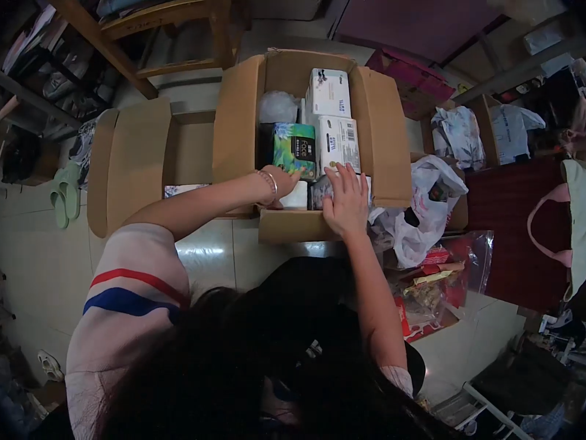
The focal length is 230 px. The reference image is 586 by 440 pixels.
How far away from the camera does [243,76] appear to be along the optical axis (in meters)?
0.406

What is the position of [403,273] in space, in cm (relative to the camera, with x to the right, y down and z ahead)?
(29.6, 14.5, 54.4)

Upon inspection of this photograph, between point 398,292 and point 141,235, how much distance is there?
0.629 metres

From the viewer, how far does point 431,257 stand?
491 millimetres

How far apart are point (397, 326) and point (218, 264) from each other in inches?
21.23

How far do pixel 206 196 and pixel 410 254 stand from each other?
412mm

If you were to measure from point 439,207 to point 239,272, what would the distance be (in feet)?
2.064

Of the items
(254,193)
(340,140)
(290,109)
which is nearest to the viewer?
(254,193)

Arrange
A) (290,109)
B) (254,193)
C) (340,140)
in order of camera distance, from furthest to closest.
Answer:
(290,109) → (340,140) → (254,193)

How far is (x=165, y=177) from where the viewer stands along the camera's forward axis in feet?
1.840

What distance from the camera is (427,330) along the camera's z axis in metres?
0.480

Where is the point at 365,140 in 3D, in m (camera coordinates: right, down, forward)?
(0.157, -0.173, 0.453)

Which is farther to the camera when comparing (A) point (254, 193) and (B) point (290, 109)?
(B) point (290, 109)

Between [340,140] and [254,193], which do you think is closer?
[254,193]

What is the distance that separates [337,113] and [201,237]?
0.507m

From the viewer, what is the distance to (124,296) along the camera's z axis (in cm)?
14.4

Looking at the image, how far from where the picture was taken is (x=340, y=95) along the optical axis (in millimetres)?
464

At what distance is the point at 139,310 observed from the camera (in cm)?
15.5

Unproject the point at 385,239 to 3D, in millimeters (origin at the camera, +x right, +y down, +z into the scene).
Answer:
(215, 46, 495)

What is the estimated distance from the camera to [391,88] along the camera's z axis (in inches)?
17.65

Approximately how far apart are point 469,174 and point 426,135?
263mm

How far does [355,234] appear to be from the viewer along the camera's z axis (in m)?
0.392
